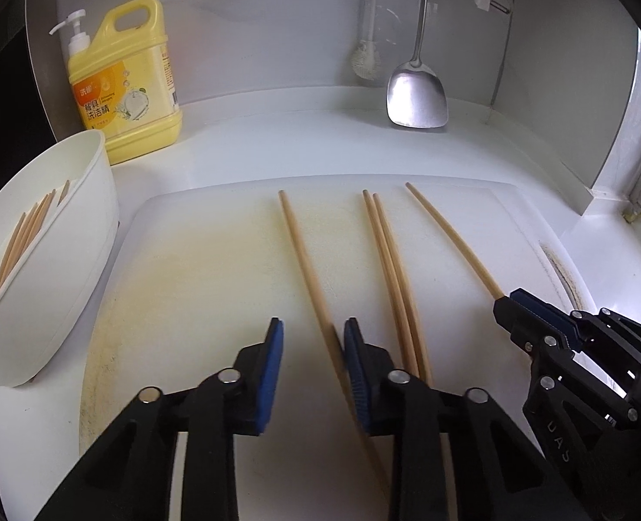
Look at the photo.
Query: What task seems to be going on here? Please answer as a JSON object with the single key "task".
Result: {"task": "picking up chopsticks"}
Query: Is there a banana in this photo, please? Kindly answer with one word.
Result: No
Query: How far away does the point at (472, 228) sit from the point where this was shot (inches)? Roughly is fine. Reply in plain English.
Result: 7 in, roughly.
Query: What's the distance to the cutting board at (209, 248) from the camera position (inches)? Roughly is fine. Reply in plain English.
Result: The cutting board at (209, 248) sits about 6 in away.
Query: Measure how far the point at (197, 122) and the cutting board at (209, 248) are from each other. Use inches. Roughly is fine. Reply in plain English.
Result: Roughly 11 in.
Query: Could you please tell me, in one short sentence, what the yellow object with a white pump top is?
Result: It is a pump bottle that looks like dish soap.
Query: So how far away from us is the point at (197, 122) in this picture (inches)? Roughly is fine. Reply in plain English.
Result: That's 13 in.
